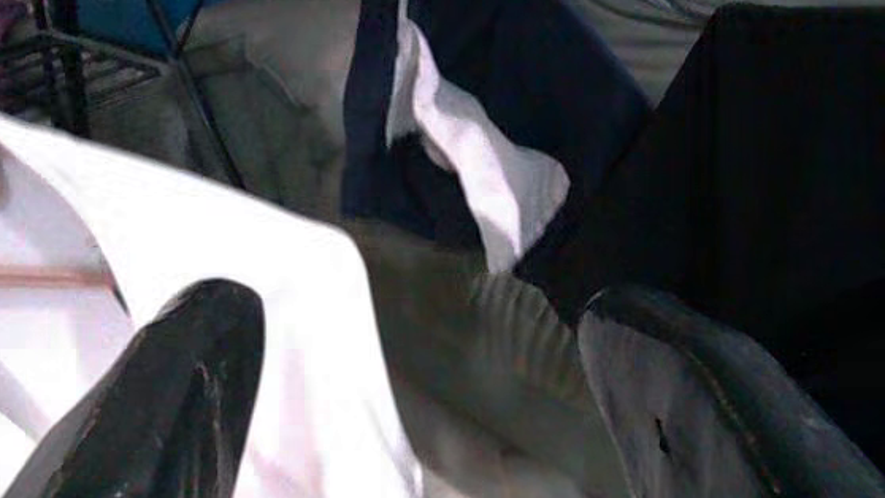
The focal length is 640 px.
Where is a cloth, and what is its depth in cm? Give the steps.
Location: (492, 110)
Endpoints: (362, 10), (569, 223)
Apparent span = sqrt((569 - 362)**2 + (223 - 10)**2) = 297 px
True span ~ 21.5 cm
Distance from the camera = focal length * true span / apparent span = 640 * 21.5 / 297 = 46.3 cm
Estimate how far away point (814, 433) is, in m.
0.060
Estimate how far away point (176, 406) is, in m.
0.064
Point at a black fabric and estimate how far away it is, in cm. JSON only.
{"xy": [170, 424], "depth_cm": 6.2}
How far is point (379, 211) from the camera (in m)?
0.542
